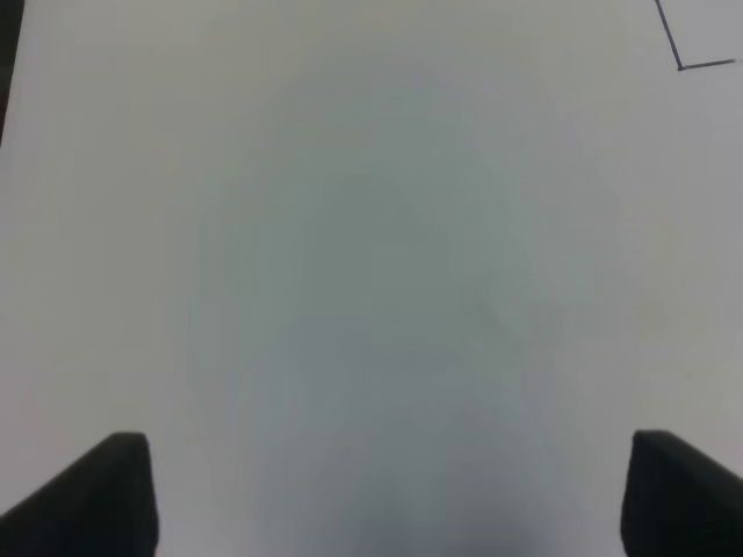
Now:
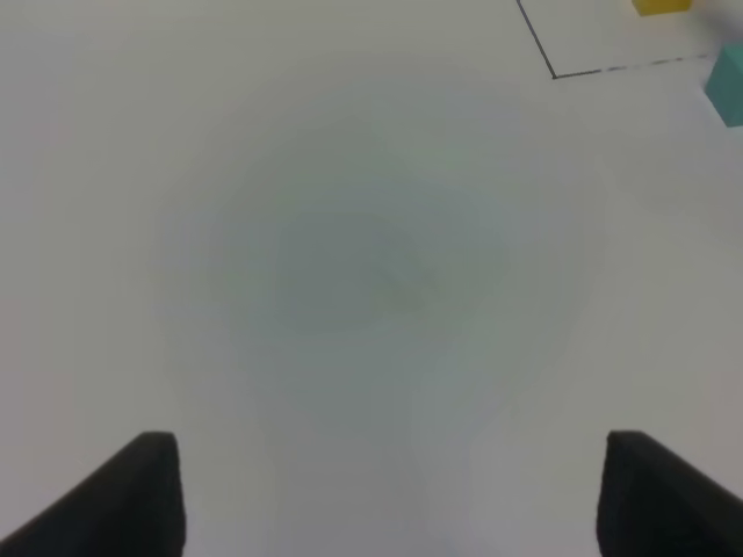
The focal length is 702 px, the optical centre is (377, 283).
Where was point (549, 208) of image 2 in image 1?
[666, 237]
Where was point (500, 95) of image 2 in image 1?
[622, 90]
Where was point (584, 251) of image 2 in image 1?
[700, 291]
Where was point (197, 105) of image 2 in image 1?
[295, 96]
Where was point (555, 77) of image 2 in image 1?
[681, 67]
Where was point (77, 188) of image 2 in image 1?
[179, 196]
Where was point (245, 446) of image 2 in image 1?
[349, 490]
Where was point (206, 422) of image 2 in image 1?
[312, 463]
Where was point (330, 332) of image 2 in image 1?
[430, 373]
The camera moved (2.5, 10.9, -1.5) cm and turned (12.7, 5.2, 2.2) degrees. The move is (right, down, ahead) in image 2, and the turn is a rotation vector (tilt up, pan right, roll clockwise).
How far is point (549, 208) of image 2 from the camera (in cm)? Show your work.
In image 1: (666, 237)
Lens distortion: small
Without the rotation = (666, 237) rotated by (-12.7, -5.2, -2.2) degrees = (597, 383)
Shift in y = 383 - 208 = 175 px
Pixels from centre = 383 - 283 = 100 px
Depth = (focal length * move down - pixels from centre * move ahead) / shift = (702 * 10.9 - 100 * (-1.5)) / 175 = (7651.8 - (-150)) / 175 = 7801.8 / 175 = 44.6 cm
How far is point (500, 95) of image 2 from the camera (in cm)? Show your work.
In image 1: (622, 90)
Lens distortion: small
Without the rotation = (622, 90) rotated by (-12.7, -5.2, -2.2) degrees = (541, 246)
Shift in y = 246 - 95 = 151 px
Pixels from centre = 246 - 283 = -37 px
Depth = (focal length * move down - pixels from centre * move ahead) / shift = (702 * 10.9 - (-37) * (-1.5)) / 151 = (7651.8 - 55.5) / 151 = 7596.3 / 151 = 50.3 cm
